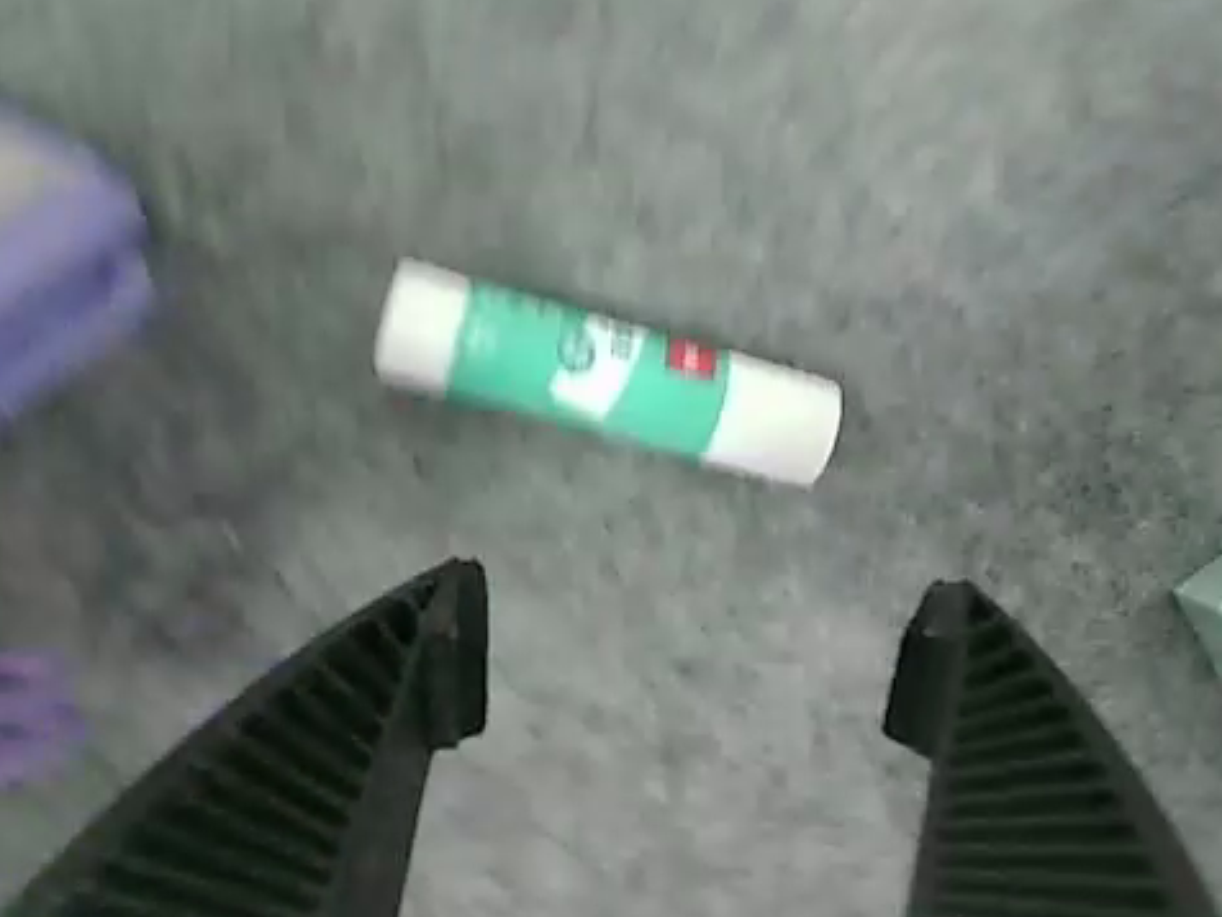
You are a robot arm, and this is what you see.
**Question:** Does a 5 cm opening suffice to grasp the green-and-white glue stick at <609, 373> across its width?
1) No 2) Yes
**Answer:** 2

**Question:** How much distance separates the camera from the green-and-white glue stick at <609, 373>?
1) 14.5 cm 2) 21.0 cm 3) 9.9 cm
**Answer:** 2

